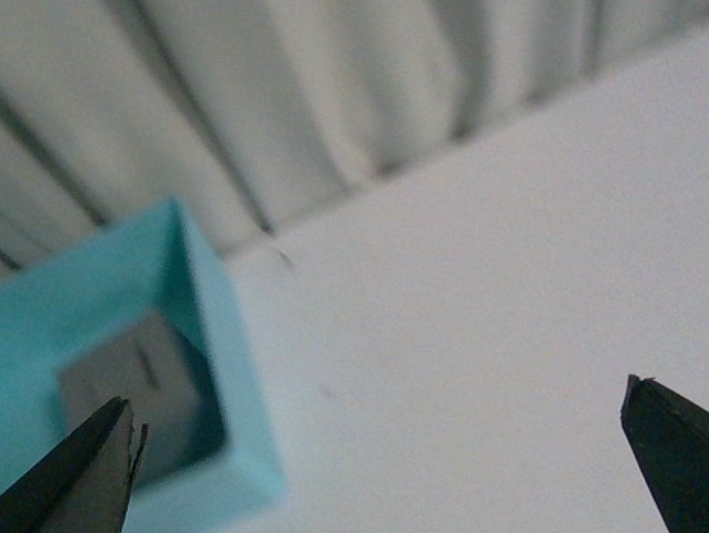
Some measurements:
Operator: distance from camera to the spot at pixel [146, 299] in cm? Leave out the unit.
Robot: 53
Operator: So how far away from us is the spot at pixel [434, 159] in this picture in cm? Leave out the unit.
Robot: 55
Operator: What is the distance between the camera and the spot at pixel [99, 485] in cm? Leave out the unit.
Robot: 8
Operator: Give me the depth of the spot at pixel [537, 271]. (in cm) Leave out the unit.
Robot: 46
